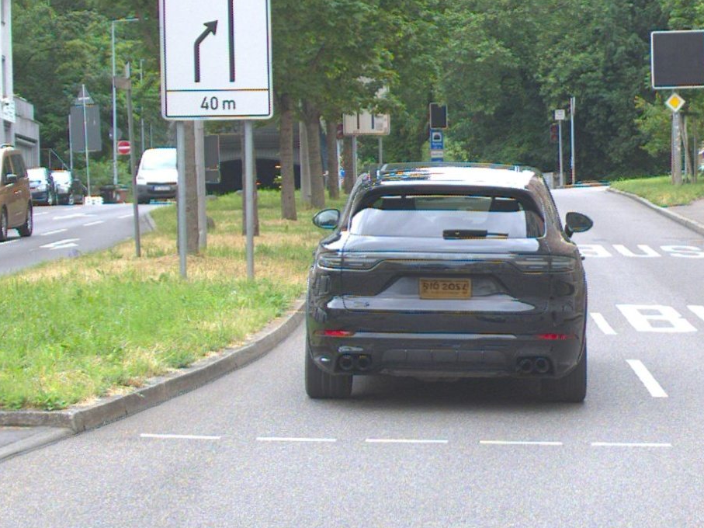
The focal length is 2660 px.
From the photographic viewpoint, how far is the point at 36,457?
15.3 m

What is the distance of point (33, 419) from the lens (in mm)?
16454

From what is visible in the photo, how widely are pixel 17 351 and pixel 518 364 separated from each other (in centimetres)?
427

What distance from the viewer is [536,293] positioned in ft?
57.2

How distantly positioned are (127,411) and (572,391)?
3061 mm

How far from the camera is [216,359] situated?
1990cm

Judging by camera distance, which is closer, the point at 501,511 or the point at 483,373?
the point at 501,511

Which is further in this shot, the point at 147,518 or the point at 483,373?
the point at 483,373

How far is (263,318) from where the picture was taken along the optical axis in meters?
23.3

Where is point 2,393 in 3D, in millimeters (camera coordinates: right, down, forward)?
(-2221, 819, 17065)

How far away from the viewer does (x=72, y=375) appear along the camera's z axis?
58.2 ft

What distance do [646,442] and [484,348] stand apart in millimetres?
1389

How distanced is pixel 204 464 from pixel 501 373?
3116 mm

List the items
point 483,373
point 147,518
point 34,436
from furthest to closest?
point 483,373 > point 34,436 > point 147,518

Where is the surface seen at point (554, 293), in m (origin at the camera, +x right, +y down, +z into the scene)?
(1.33, 0.19, 17.42)

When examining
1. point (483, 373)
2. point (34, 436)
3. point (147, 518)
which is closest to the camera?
point (147, 518)

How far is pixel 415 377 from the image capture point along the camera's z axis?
1758 cm

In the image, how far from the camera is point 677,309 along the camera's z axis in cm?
2819

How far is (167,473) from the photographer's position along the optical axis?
48.4 feet

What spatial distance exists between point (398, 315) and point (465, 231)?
72 centimetres

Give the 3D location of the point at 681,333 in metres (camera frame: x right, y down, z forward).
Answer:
(3.08, 0.65, 24.80)

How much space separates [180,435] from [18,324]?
196 inches
